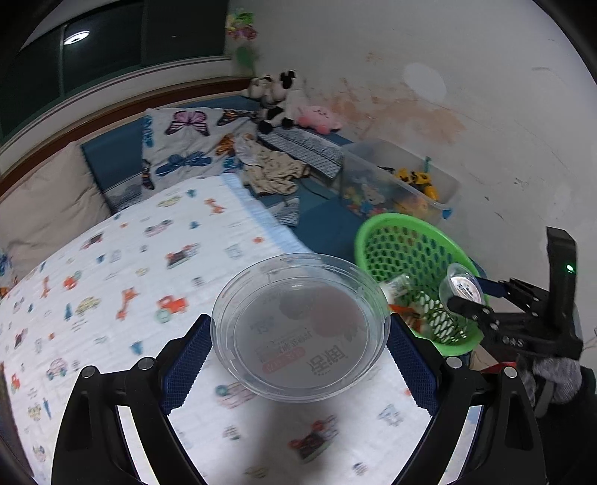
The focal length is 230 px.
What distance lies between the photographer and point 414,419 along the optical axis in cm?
17.7

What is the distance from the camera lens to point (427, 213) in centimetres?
66.3

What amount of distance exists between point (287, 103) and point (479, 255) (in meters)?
1.175

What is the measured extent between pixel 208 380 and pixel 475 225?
1.021m

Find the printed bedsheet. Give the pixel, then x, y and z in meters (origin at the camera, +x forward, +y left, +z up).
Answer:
[112,261], at (0.276, 0.294, -0.013)

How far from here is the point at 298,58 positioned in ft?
3.137

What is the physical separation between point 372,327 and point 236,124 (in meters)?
1.154

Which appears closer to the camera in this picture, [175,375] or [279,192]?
[175,375]

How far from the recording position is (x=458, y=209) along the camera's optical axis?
0.774 metres

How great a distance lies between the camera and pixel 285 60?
1015 millimetres

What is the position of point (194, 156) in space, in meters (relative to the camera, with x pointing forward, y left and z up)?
(0.894, 0.467, 0.438)

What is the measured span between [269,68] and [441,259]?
1.493 metres

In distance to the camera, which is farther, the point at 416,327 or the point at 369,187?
the point at 369,187

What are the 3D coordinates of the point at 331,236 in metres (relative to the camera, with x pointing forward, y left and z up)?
(0.797, -0.120, 0.060)

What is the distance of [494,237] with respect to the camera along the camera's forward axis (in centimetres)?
68.4

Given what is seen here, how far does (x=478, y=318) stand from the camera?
163mm

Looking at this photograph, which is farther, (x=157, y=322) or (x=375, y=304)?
(x=157, y=322)

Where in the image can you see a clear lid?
(300, 328)

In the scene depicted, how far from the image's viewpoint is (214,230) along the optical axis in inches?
13.45
